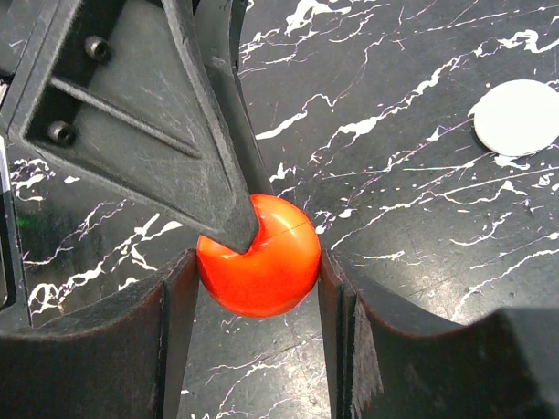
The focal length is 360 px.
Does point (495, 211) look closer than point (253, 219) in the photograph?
No

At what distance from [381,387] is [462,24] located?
0.947 ft

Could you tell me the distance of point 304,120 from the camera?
0.291 m

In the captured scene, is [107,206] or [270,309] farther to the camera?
[107,206]

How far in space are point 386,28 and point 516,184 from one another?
0.157 meters

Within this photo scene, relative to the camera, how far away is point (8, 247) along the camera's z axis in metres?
0.366

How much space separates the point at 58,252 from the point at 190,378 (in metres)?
0.185

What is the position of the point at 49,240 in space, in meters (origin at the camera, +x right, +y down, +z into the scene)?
(-0.227, 0.031, 0.351)

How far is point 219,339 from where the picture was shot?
0.268 metres

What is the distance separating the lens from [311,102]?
0.962ft

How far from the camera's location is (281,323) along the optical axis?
25.6 centimetres

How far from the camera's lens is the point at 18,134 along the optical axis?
0.110m

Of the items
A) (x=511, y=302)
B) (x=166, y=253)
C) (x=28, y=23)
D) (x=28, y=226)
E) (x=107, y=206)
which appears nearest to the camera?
(x=28, y=23)

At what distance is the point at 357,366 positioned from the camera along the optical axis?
8.9 cm

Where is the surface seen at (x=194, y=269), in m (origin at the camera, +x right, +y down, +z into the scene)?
(-0.032, 0.023, 0.134)

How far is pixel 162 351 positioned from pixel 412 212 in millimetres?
198

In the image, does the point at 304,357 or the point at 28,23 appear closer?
the point at 28,23

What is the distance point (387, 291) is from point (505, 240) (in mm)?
171

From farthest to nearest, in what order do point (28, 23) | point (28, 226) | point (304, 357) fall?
point (28, 226) > point (304, 357) > point (28, 23)

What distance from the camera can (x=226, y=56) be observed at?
0.515 feet

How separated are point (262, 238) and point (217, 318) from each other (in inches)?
6.43

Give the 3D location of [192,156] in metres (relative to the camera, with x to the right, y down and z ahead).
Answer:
(-0.029, -0.018, 0.122)

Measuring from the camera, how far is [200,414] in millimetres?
259
